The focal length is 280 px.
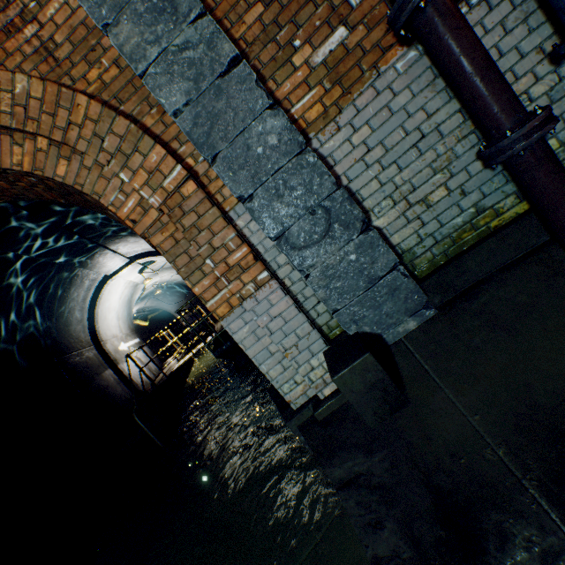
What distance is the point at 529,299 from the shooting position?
1883mm

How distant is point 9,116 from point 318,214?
2.48 m

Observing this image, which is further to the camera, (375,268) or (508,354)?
(375,268)

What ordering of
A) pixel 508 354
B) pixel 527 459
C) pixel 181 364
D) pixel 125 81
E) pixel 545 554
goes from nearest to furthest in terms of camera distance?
pixel 545 554 → pixel 527 459 → pixel 508 354 → pixel 125 81 → pixel 181 364

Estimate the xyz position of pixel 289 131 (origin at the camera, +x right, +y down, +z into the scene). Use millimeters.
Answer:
(49, -1111, 2072)

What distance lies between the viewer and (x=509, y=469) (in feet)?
4.44

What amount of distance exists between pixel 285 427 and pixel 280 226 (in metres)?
2.42

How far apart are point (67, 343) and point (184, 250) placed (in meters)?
7.51

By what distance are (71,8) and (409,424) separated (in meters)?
3.96

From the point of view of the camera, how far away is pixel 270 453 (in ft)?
10.4

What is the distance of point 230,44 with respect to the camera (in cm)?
200

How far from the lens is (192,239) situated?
2.32 m

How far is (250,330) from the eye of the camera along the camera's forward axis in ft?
8.42

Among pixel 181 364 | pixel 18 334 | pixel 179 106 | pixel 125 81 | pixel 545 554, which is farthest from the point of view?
pixel 181 364

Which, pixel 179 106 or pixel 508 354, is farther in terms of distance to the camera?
pixel 179 106

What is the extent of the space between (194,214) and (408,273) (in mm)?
1834

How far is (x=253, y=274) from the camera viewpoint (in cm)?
235

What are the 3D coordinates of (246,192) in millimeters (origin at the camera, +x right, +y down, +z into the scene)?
(-275, -697, 2176)

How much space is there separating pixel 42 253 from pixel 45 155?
436cm

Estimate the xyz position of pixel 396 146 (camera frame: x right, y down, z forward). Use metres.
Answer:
(0.88, -1.04, 2.17)

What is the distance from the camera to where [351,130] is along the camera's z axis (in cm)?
219

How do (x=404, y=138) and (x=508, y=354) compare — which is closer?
(x=508, y=354)

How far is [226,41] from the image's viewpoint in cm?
200
